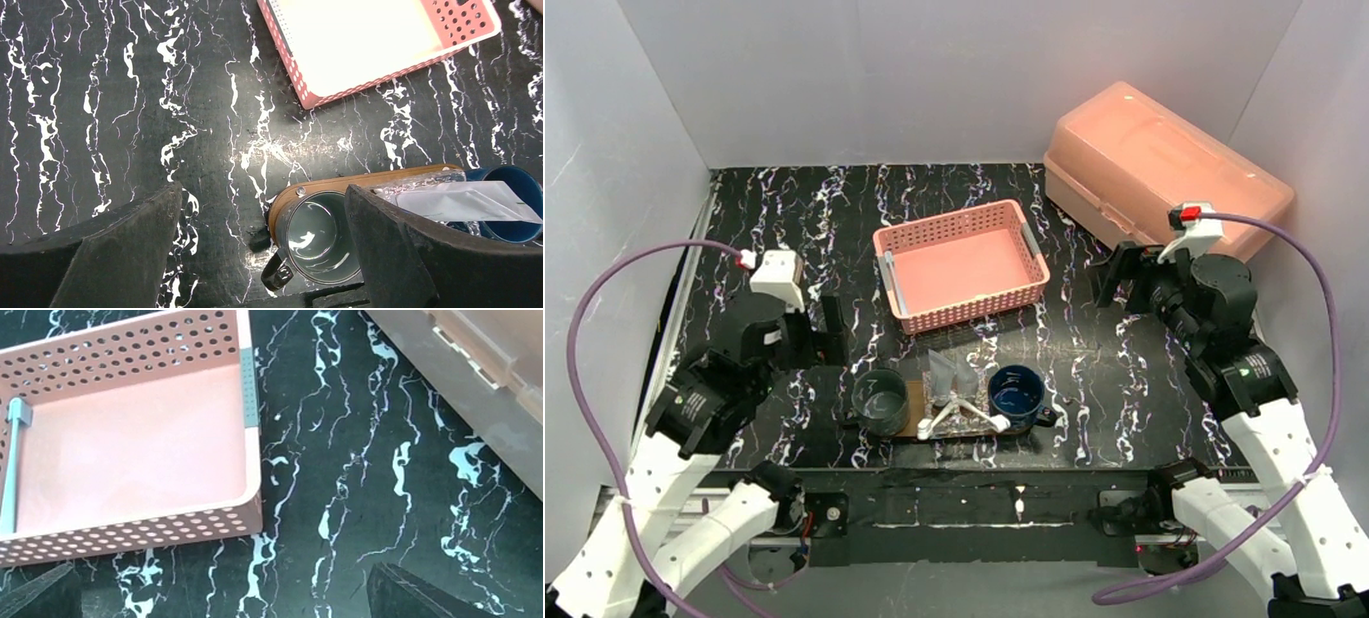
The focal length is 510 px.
Seen from the camera, the slim grey stick near (12, 468) lies further off than the spot at (537, 378) by about 18 centimeters.
The camera sees the spot at (218, 316) at a depth of 49 centimeters.
Seen from the camera, the spot at (472, 374) lies at a depth of 39 centimeters.
The camera sees the spot at (176, 601) at a depth of 43 centimeters.
The distance of the spot at (218, 316) from the slim grey stick near (12, 468) is about 26 centimeters.
The Euclidean distance from the spot at (250, 349) to the spot at (208, 456) measures 11 centimeters.
